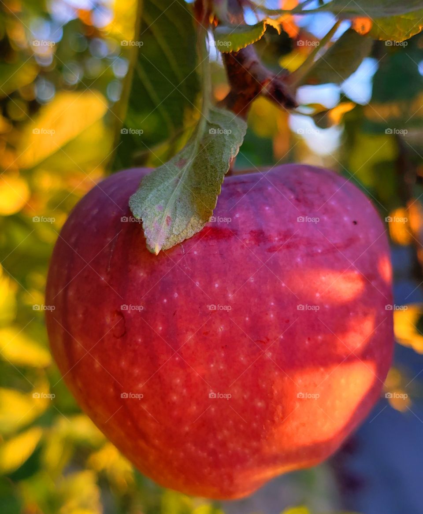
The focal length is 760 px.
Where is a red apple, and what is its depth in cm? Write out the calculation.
Pixel: (226, 326)
Opposite edges: (59, 362), (391, 293)
Size in pixels = sqrt((391 - 59)**2 + (362 - 293)**2) = 339 px
Physical size ~ 7.8 cm
Depth = focal length * physical size / size in pixels = 760 * 7.8 / 339 = 17.5 cm
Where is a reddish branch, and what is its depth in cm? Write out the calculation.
Pixel: (253, 82)
Opposite edges: (223, 61), (292, 108)
Size in pixels = sqrt((292 - 223)**2 + (108 - 61)**2) = 83 px
Physical size ~ 2.0 cm
Depth = focal length * physical size / size in pixels = 760 * 2.0 / 83 = 18.3 cm
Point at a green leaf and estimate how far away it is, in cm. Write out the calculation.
Pixel: (188, 183)
Opposite edges: (147, 246), (234, 115)
Size in pixels = sqrt((234 - 147)**2 + (246 - 115)**2) = 157 px
Physical size ~ 3.5 cm
Depth = focal length * physical size / size in pixels = 760 * 3.5 / 157 = 16.9 cm
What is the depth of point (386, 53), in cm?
25.9
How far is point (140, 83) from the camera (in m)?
0.232
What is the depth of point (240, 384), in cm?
17.3
